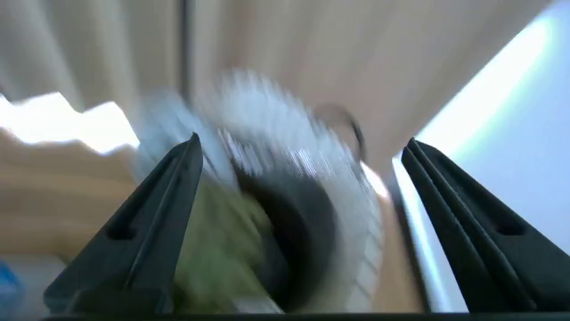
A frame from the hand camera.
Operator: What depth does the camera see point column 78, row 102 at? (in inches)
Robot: 35.5 inches
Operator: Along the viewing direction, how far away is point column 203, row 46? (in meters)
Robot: 0.764 meters
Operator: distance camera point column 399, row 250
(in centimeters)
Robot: 102.0 centimeters
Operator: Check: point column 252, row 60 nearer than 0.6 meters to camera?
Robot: no
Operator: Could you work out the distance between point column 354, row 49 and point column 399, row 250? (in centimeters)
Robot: 69.5 centimeters
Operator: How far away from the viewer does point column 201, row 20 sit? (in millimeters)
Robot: 704 millimeters
